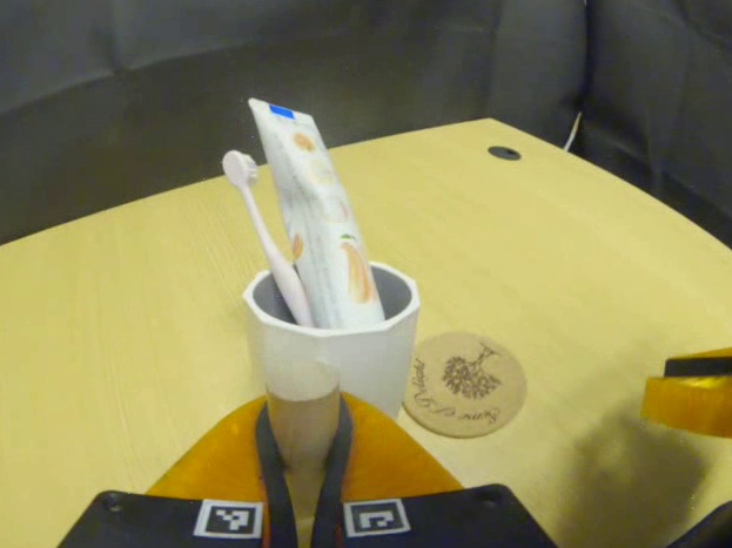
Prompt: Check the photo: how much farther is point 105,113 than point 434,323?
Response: Something like 6.8 cm.

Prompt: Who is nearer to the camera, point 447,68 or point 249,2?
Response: Point 249,2 is closest.

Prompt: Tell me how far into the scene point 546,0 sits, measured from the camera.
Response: Point 546,0 sits about 58.8 cm away.

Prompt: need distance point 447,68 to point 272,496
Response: Just about 75.8 cm.

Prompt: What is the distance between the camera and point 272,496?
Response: Looks like 7.5 cm.

